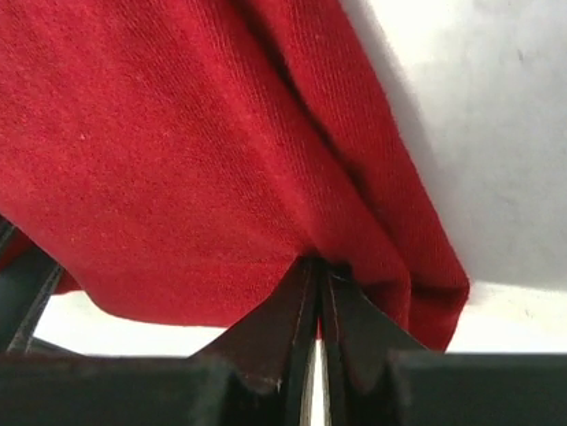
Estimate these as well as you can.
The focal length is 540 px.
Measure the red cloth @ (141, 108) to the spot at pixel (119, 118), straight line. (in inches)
~0.4 inches.
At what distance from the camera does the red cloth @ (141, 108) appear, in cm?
~12.2 centimeters.
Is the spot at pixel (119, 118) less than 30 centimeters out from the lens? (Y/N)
Y.
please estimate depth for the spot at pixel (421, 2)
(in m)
~0.074 meters.
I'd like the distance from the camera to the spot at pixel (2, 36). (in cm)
~12.7 centimeters.
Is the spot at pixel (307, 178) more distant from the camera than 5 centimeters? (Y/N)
Y.
